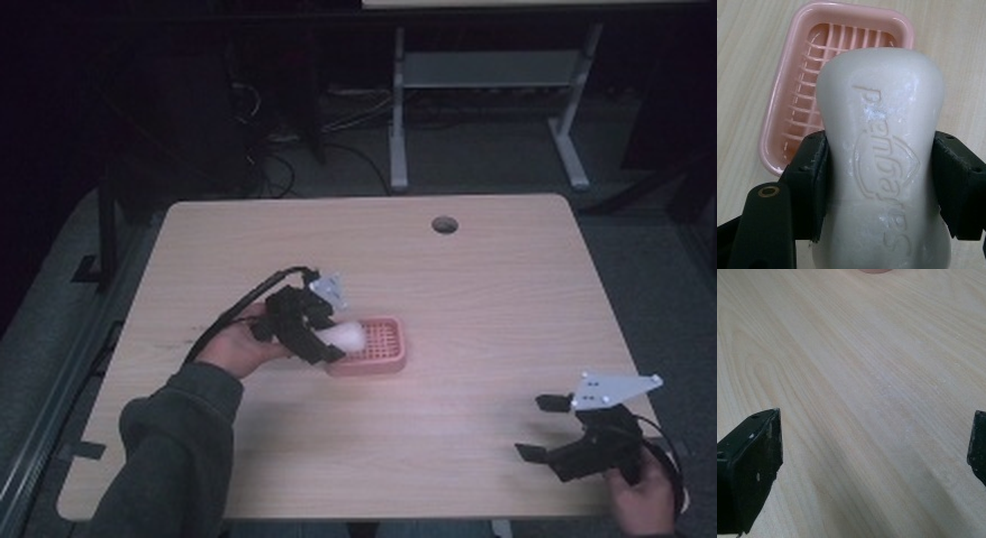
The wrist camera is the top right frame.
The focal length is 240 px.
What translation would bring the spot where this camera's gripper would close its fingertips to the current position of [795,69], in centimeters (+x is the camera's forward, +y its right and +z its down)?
(5.1, -5.0, -5.1)

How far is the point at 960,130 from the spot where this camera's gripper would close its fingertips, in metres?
0.093

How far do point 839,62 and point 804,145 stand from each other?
3.2cm

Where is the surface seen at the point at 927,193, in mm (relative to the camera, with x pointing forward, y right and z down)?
(78, 24, 19)

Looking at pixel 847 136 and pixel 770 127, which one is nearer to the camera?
pixel 847 136

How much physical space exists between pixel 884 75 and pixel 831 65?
0.78 inches

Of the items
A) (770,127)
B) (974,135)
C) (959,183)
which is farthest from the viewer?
(974,135)

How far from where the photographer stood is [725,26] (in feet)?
0.661

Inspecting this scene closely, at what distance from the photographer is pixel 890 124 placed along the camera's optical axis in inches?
3.08

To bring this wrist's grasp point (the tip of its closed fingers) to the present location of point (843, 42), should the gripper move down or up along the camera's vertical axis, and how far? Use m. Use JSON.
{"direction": "up", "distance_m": 0.074}

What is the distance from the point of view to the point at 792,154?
0.164 metres

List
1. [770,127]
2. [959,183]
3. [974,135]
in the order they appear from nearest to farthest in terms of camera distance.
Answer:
[959,183]
[770,127]
[974,135]

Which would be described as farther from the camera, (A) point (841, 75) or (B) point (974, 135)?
(B) point (974, 135)

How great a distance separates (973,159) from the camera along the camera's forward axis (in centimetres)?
7.3

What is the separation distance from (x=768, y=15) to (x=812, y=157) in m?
0.173

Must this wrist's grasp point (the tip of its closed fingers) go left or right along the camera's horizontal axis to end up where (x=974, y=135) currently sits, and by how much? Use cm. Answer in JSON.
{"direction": "right", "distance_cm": 7.7}

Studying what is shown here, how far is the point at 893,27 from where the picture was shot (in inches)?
6.27

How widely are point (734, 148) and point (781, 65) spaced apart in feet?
0.242

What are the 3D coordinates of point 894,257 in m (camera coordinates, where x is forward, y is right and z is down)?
(0.069, 0.012, 0.035)

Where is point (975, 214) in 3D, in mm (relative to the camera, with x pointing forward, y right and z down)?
(69, 36, 23)

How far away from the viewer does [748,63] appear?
0.195 metres

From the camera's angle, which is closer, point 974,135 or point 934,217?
point 934,217

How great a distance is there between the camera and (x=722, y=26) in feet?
0.661

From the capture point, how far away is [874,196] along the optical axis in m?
0.073

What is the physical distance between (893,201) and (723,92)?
6.80 inches

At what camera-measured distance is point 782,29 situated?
0.198 m

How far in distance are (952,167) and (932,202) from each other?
1.4 centimetres
